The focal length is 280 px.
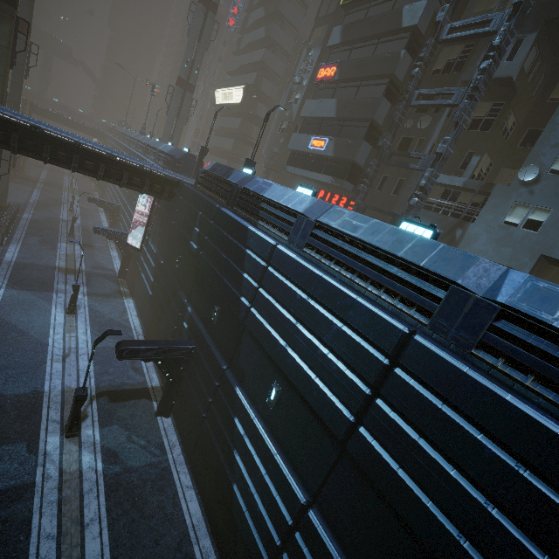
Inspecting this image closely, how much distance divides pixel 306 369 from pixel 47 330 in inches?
738

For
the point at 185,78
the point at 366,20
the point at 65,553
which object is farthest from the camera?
the point at 185,78

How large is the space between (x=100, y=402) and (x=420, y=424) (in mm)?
16101

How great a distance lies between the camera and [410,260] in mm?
7305

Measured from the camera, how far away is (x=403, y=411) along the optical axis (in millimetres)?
6402

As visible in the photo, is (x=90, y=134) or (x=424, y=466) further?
(x=90, y=134)

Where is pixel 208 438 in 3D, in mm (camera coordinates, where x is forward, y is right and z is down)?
(12555, -3198, 7160)

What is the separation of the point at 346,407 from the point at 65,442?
43.1 feet

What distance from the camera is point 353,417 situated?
24.4 feet

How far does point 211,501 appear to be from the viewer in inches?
474

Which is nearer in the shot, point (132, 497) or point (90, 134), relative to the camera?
point (132, 497)

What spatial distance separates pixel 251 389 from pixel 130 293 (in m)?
20.8

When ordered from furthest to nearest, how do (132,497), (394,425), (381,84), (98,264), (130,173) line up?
(98,264) → (381,84) → (130,173) → (132,497) → (394,425)

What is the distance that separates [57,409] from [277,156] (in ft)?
92.8

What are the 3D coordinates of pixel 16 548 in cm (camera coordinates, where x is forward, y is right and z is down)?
(920, -867, 884)

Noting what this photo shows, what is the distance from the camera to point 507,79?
1691cm

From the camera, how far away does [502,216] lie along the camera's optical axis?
15922 millimetres

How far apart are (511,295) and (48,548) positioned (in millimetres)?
15820

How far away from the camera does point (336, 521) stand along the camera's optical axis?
752 centimetres

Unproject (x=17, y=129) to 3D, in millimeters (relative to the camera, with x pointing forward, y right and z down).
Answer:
(14617, -13681, -7834)

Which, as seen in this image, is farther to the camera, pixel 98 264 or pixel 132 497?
pixel 98 264

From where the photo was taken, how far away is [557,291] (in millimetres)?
5488

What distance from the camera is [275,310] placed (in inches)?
405
